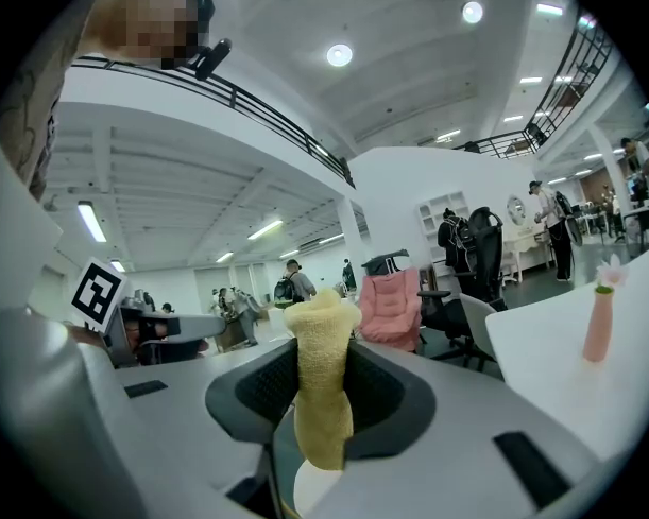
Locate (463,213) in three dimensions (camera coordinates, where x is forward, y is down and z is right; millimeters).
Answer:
(2425, -876, 2674)

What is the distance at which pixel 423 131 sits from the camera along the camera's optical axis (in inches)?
202.63

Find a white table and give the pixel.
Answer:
[558, 397]

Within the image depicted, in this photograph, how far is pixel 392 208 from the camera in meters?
3.271

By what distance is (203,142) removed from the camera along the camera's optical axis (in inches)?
40.96

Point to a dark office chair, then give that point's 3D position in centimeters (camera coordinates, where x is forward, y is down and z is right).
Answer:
[447,316], at (90.3, 39.7, 84.8)

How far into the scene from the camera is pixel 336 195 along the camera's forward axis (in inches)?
113.68

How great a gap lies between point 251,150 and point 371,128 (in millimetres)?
6232

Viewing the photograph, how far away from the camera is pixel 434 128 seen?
4.931 meters

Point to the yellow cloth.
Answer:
[321, 350]

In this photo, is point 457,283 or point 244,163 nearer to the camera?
point 244,163

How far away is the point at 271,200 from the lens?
2.874m

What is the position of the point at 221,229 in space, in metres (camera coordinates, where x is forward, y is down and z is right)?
(2.933, -0.614, -2.131)

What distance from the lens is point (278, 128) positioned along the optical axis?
6.640 feet

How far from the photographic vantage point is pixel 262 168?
6.364 feet

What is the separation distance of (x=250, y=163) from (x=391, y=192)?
9.511ft

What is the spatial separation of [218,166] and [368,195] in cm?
311.1

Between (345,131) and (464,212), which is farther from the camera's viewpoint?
(345,131)

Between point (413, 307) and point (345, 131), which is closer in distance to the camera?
point (413, 307)

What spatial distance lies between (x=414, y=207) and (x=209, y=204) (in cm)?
391.6
